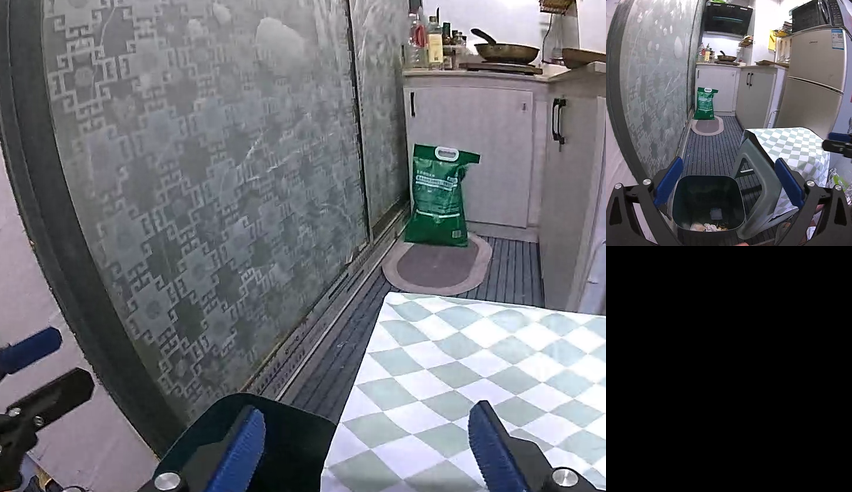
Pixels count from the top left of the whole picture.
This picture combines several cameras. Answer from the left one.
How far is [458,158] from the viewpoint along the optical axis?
1354mm

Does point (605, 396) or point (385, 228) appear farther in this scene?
point (385, 228)

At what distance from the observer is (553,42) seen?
1255 millimetres

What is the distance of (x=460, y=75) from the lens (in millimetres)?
1226

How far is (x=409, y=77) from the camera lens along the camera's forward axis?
1.34 m

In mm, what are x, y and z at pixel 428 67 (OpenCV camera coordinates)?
(489, -784, 1333)

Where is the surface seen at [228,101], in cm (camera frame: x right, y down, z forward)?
(-14.0, -26.2, 60.7)

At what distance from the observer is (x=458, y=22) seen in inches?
58.72

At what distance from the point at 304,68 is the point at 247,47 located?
208 millimetres

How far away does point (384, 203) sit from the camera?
146.6cm

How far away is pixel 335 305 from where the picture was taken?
102.2cm

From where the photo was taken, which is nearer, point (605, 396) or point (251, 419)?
point (251, 419)

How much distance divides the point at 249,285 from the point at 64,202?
0.41m

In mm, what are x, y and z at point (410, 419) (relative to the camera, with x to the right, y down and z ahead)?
(72, 119, 219)

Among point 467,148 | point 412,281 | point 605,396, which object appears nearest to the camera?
point 605,396

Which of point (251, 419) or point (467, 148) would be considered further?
point (467, 148)

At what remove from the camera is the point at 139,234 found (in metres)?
0.48

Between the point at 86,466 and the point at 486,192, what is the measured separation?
5.125 feet

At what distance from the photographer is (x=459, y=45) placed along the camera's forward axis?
1.33m

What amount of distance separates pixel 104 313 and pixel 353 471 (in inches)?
15.26

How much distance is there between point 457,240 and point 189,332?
3.838 feet

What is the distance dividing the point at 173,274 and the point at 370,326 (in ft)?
2.18

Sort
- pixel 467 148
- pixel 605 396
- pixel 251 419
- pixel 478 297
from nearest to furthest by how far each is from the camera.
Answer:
pixel 251 419, pixel 605 396, pixel 478 297, pixel 467 148
